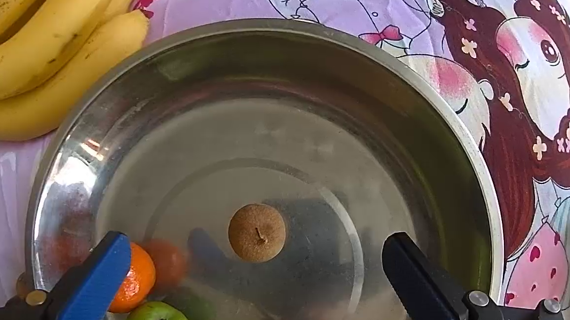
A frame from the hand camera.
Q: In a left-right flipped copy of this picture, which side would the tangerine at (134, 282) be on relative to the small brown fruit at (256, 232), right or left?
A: Right.
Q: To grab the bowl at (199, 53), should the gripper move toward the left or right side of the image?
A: Left.
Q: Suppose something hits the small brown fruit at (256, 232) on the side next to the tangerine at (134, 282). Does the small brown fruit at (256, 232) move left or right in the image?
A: Right.
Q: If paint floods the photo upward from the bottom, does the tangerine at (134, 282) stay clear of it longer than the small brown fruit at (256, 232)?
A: No.
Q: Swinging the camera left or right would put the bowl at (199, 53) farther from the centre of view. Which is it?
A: Right.
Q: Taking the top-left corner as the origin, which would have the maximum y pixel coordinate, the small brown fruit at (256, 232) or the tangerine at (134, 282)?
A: The tangerine.
